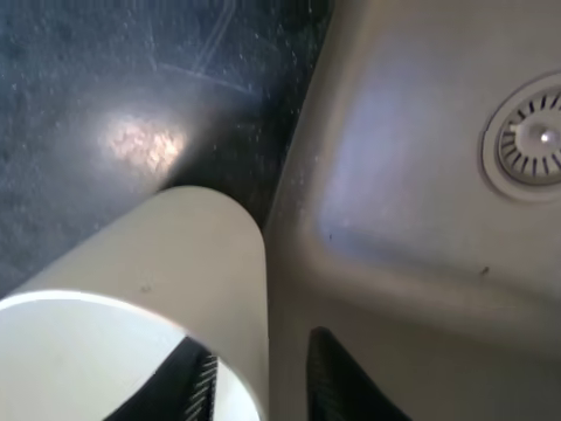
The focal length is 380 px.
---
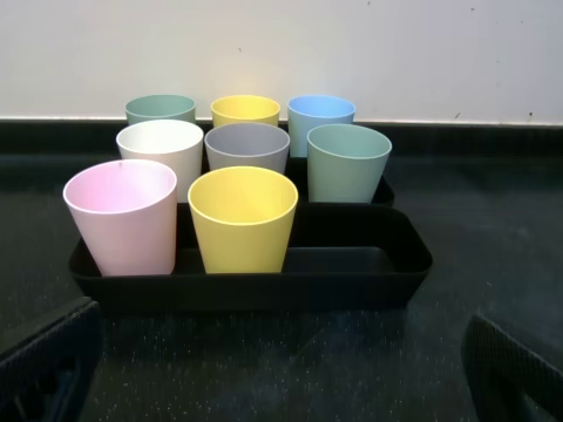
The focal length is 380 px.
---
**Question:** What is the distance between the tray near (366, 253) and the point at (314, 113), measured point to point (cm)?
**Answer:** About 17.5 cm.

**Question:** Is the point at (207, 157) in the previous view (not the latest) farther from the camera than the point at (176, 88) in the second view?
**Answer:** No.

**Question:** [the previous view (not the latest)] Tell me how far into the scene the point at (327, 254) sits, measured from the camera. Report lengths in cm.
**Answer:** About 17.1 cm.

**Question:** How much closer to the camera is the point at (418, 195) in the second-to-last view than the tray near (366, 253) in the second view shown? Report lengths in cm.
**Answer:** 17.9 cm.

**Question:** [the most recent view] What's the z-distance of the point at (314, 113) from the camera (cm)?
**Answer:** About 43.0 cm.

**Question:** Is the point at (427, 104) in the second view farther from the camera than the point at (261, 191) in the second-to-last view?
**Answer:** Yes.

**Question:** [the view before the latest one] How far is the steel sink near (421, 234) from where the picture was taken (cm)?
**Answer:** About 17.0 cm.

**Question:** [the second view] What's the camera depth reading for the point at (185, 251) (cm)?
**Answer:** About 33.0 cm.

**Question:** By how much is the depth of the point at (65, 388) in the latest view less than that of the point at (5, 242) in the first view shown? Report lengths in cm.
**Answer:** 8.3 cm.

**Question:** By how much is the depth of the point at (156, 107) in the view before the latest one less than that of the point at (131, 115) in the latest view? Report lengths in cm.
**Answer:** 23.1 cm.

